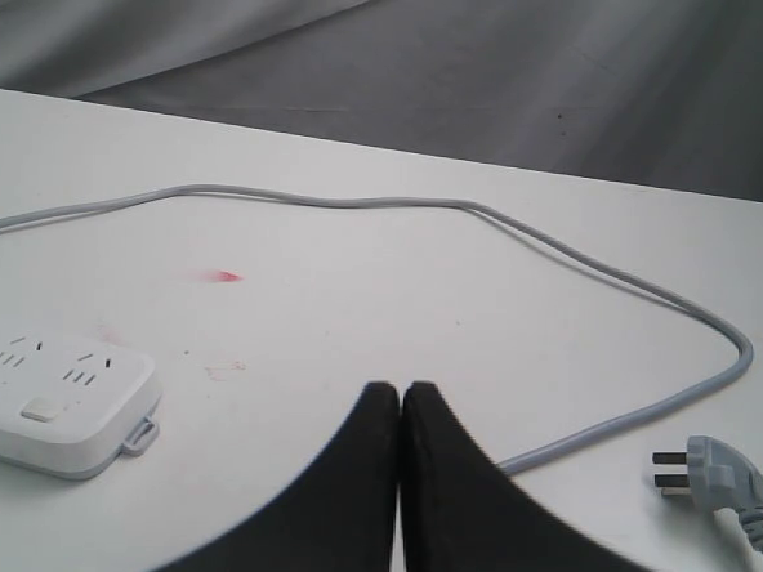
What lateral and vertical jog brings the TCP onto the line toward the grey plug? Right by 14.9cm, down by 11.4cm
Check the distance from my fingertips to the strip. 25.7cm
Estimate depth: the grey plug. 29.9cm
